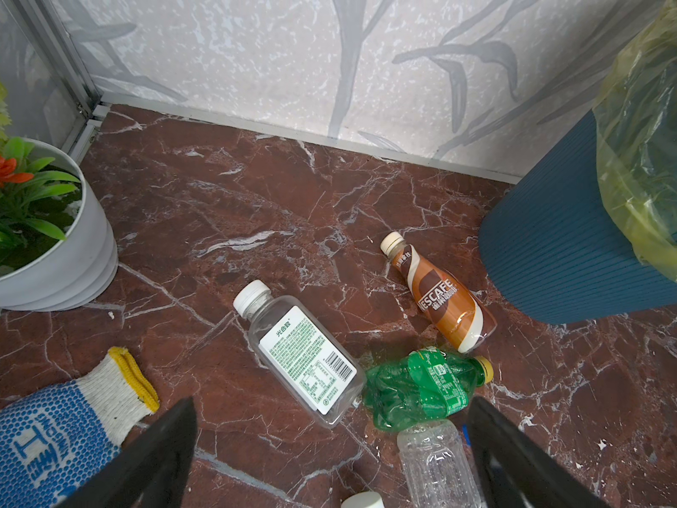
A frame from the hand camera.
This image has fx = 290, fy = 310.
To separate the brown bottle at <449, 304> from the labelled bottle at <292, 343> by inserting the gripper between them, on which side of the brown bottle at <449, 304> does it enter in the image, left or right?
Left

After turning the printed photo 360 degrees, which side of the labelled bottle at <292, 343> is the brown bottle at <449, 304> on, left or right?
Right

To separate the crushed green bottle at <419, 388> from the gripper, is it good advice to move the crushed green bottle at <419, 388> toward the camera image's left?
No

